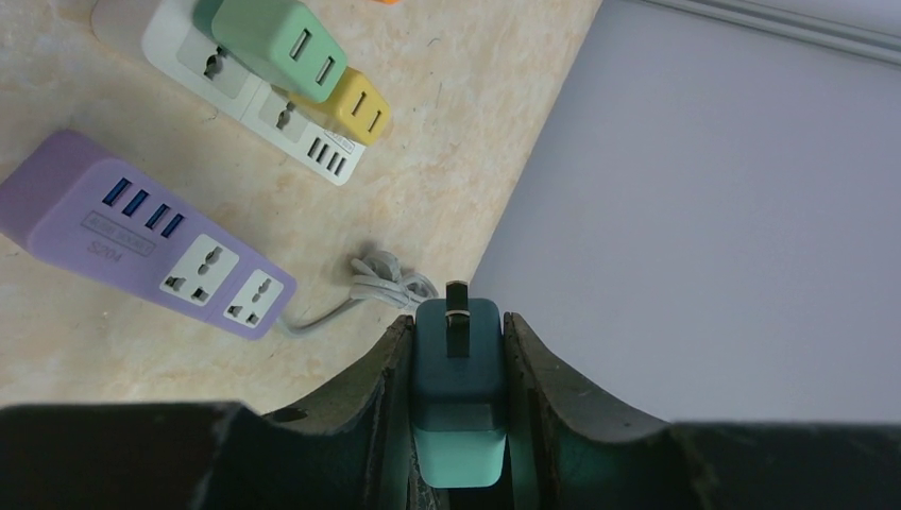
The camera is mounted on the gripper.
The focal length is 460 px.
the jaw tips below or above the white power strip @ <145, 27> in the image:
Below.
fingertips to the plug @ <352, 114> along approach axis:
112 millimetres.
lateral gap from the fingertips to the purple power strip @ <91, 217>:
Left by 146 millimetres.
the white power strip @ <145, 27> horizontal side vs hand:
Left.
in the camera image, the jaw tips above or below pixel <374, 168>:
Below.
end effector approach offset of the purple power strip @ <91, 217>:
46 millimetres.
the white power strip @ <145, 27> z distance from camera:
168 millimetres.
